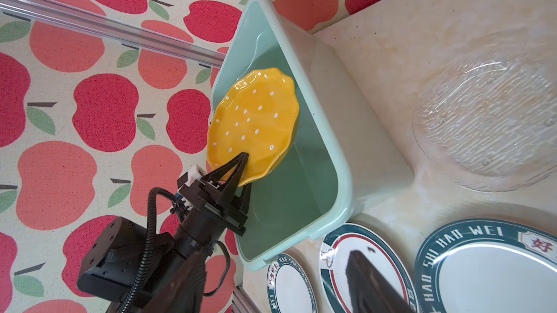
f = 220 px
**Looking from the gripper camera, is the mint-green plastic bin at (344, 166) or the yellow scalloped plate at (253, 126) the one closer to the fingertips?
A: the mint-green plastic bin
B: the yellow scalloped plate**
A

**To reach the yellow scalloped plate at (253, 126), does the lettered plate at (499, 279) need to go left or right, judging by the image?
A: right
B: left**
B

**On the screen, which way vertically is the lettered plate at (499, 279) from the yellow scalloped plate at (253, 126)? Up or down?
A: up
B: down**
B

